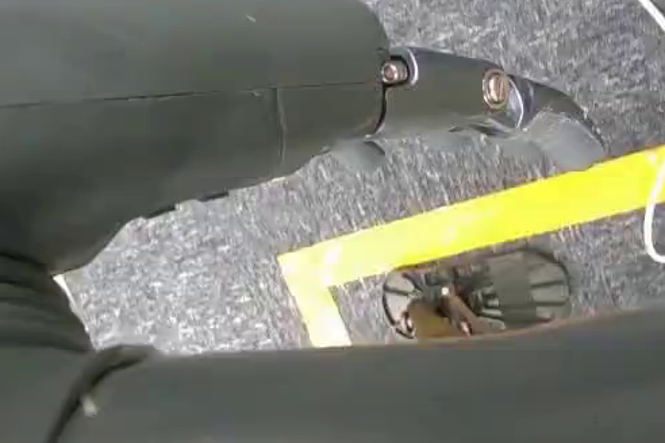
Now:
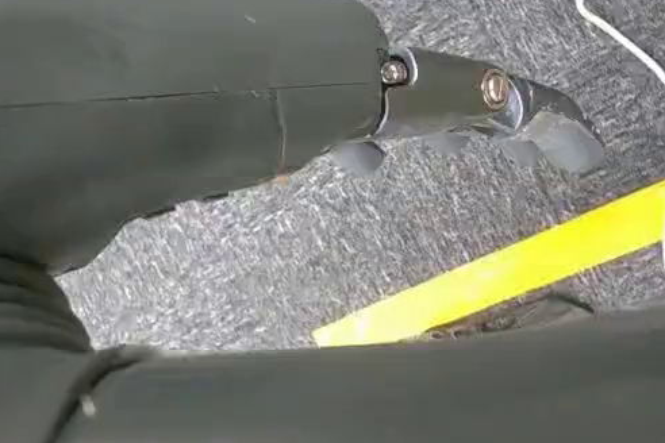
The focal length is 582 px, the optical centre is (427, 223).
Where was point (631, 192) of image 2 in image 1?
[623, 155]
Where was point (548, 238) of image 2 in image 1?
[532, 191]
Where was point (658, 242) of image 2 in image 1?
[642, 208]
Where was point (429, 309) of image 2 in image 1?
[401, 248]
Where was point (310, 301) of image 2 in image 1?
[279, 225]
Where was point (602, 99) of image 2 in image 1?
[609, 56]
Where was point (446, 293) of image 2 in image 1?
[421, 234]
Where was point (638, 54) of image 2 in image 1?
[654, 14]
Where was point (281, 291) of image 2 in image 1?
[250, 211]
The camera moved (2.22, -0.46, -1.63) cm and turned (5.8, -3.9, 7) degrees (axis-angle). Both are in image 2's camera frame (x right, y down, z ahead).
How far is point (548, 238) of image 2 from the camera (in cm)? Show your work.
In image 1: (532, 191)
Lens distortion: small
Corrected for the turn = (532, 191) rotated by (-5.8, 3.9, -7) degrees = (572, 235)
Parallax in x = 572 − 548 = 24 px
Pixels from centre = 572 − 427 = 145 px
Depth = (focal length × move right − pixels from centre × move ahead) ÷ parallax = (582 × 2.22 − 145 × (-1.63)) ÷ 24 = (1292.04 − (-236.35)) ÷ 24 = 1528.39 ÷ 24 = 63.7 cm
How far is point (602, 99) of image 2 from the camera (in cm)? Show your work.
In image 1: (609, 56)
Lens distortion: small
Corrected for the turn = (609, 56) rotated by (-5.8, 3.9, -7) degrees = (630, 92)
Parallax in x = 630 − 602 = 28 px
Pixels from centre = 630 − 427 = 203 px
Depth = (focal length × move right − pixels from centre × move ahead) ÷ parallax = (582 × 2.22 − 203 × (-1.63)) ÷ 28 = (1292.04 − (-330.89)) ÷ 28 = 1622.93 ÷ 28 = 58.0 cm
